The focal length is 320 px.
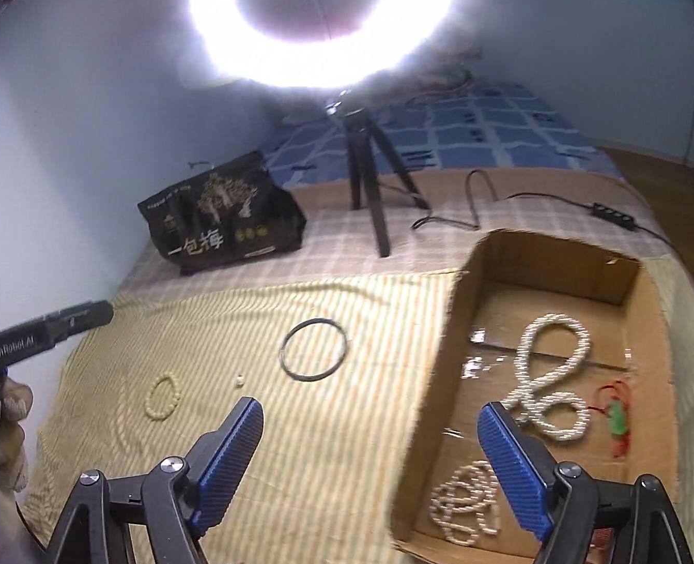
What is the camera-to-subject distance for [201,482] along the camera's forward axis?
0.06m

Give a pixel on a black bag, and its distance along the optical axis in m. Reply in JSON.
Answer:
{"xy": [223, 219], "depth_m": 0.424}

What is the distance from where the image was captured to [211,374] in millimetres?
321

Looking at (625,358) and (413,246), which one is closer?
(625,358)

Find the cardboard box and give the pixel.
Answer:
(487, 399)

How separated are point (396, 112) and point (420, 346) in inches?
34.49

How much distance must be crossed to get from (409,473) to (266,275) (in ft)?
1.06

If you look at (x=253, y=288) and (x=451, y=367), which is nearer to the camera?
(x=451, y=367)

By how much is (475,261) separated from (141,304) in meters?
0.51

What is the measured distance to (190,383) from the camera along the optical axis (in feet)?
1.04

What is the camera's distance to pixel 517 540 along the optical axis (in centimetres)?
13.4

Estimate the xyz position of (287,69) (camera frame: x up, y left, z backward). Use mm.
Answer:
(237, 69, -291)

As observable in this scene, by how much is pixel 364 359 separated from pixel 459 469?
0.13 metres

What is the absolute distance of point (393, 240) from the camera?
1.322ft

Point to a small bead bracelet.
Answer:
(164, 400)

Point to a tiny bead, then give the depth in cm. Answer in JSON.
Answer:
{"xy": [240, 380], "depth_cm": 29.9}

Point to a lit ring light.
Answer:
(321, 17)

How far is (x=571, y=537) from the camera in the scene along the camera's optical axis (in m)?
0.04

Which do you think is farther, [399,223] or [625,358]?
[399,223]

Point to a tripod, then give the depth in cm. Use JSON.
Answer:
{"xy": [370, 183], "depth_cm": 36.9}

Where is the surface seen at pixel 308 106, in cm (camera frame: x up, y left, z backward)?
(63.5, 14.6, -101.9)

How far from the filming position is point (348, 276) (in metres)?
0.37

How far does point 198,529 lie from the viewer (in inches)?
2.05
